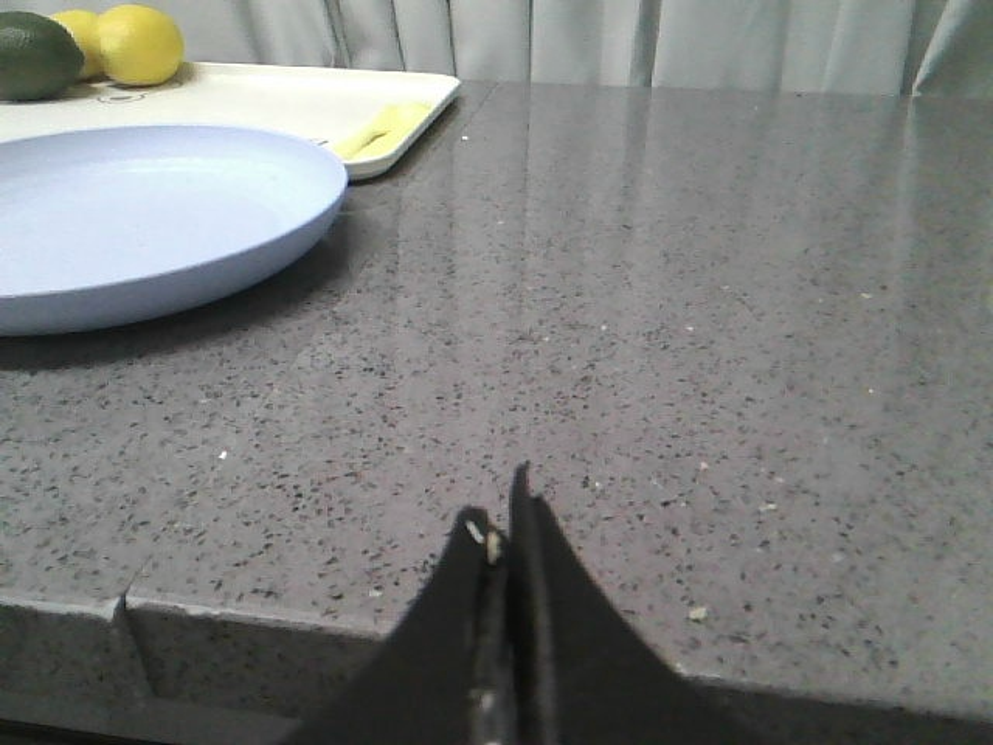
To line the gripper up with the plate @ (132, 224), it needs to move 18.8 cm to the left.
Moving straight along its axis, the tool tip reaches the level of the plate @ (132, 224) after 29.1 cm.
